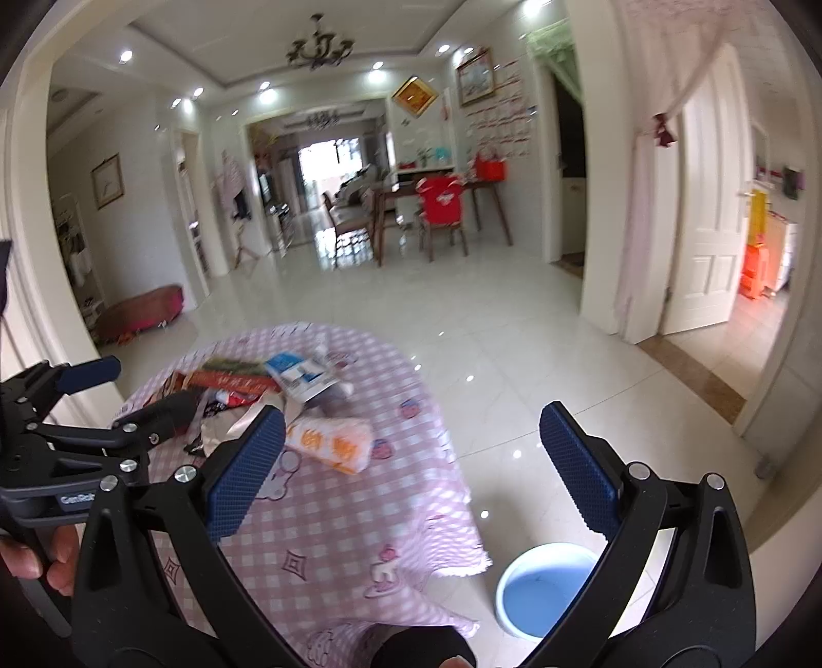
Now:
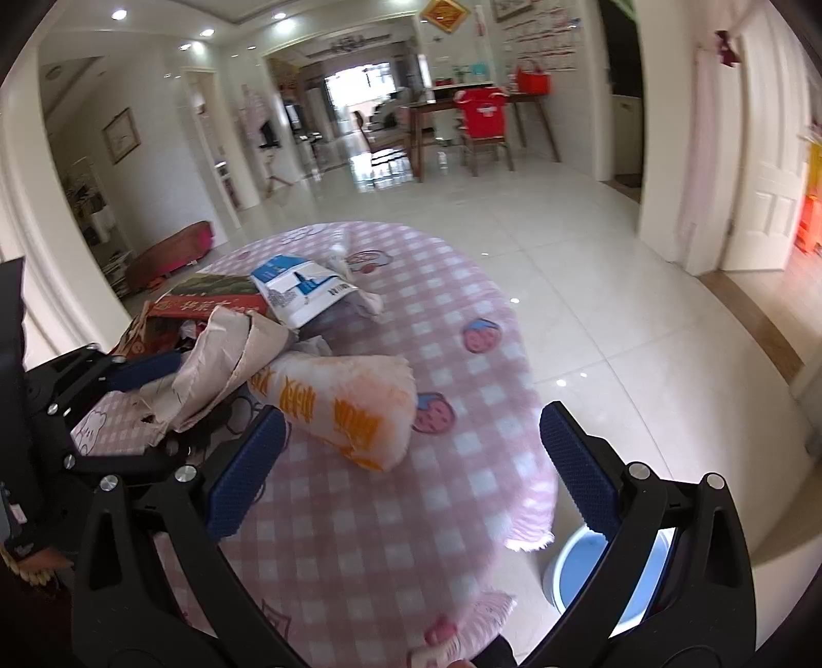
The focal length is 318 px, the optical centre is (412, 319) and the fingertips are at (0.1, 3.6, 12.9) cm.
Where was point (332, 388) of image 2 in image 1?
[331, 432]
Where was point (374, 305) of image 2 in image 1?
[348, 390]
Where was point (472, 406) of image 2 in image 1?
[403, 446]
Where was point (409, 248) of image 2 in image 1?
[369, 352]
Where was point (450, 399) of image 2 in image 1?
[391, 442]
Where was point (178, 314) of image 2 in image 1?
[213, 385]
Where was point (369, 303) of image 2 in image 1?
[345, 389]
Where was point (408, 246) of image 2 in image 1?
[368, 350]
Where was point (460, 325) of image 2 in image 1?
[398, 403]
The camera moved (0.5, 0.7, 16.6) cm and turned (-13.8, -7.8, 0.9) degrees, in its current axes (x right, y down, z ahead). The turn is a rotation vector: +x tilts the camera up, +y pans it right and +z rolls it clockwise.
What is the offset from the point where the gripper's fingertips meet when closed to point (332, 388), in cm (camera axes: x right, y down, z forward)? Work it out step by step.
Match in image 1: (331, 432)
Lens distortion: too large to triangulate
Depth ≈ 14.5 cm
Right of the camera ≈ -3.8 cm
Down from the camera ≈ 3.3 cm
Offset = (right, down, depth) − fingertips = (-3.8, 3.3, 14.5) − (0.1, 3.6, 12.9) = (-3.9, -0.3, 1.6) cm
Between the fingers? no
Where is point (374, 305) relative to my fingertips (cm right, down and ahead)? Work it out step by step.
Match in image 1: (348, 390)
Lens distortion: too large to triangulate
Depth ≈ 24.3 cm
Right of the camera = (x − centre x) × depth ÷ focal length = (374 − 412) × 24.3 ÷ 318 = -2.9 cm
Down from the camera = (y − centre y) × depth ÷ focal length = (305 − 319) × 24.3 ÷ 318 = -1.1 cm
Offset = (right, down, depth) − fingertips = (-2.9, -1.1, 24.3) − (0.1, 3.6, 12.9) = (-3.0, -4.7, 11.4) cm
Between the fingers? no
